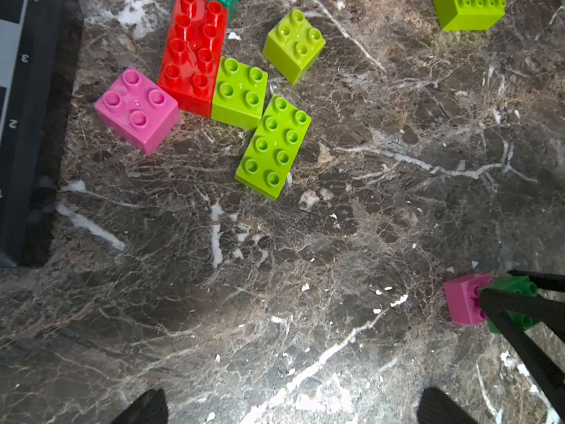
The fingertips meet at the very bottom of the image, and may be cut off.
From the lens, the green toy block at <265, 167> is about 191 millimetres away.
The horizontal and vertical correction to target the green toy block at <265, 167> is 15 millimetres left and 42 millimetres up.
The forward distance from the fingertips along the gripper's axis to the lego at <134, 107> is 112 millimetres.
The side offset from the fingertips to the lego at <134, 107> works out to 86 millimetres left.
For pointing at the lego at <134, 107>, the required shift in the wrist image is up.
